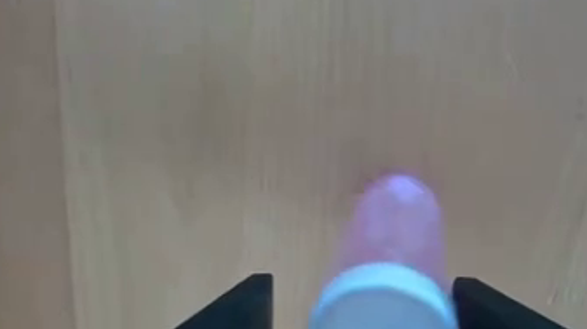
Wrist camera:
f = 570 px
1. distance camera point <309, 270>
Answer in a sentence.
I'd estimate 0.157 m.
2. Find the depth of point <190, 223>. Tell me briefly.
About 0.154 m.
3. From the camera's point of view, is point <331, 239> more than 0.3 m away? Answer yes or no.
No
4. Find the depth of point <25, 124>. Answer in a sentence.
It's 0.146 m away.
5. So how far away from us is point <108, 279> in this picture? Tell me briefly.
0.159 m, roughly.
